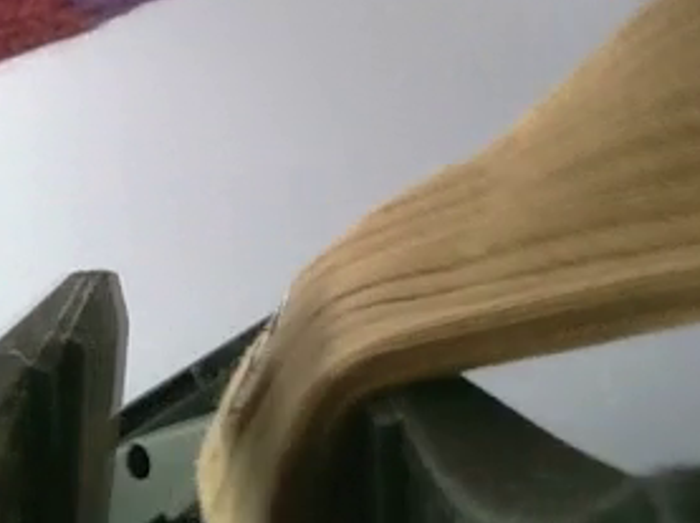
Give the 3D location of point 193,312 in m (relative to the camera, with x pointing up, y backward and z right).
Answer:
(-0.032, -0.642, -0.102)

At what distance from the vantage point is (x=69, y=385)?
0.126 metres

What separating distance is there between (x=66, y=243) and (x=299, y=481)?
0.538 metres

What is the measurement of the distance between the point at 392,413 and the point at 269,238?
52.8 centimetres

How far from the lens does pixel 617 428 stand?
2.237 ft

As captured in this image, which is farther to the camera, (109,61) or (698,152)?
(109,61)

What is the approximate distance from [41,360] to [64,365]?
0.036 feet

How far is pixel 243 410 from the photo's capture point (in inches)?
4.96

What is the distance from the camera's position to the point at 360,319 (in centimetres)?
11.1

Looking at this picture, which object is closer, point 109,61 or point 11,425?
point 11,425

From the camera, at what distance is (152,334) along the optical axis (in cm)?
64.6

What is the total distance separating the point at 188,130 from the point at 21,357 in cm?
50.8

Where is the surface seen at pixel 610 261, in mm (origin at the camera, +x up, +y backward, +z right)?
(0, -109, 27)

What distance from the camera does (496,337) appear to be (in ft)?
0.355

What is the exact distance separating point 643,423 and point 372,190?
9.44 inches

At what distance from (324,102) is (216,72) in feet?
0.225

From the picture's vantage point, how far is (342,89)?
59.8 centimetres

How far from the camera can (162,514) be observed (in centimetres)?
21.4

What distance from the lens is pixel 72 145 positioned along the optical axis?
0.603m

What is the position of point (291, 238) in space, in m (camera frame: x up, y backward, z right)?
(0.015, -0.628, -0.038)
